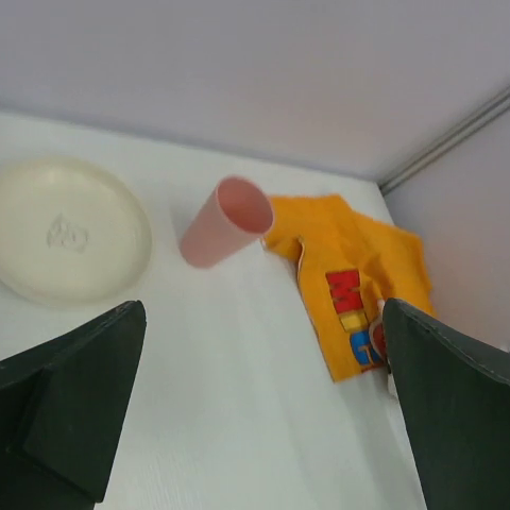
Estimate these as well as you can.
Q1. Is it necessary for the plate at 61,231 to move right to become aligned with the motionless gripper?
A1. Yes

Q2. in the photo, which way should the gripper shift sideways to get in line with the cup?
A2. Left

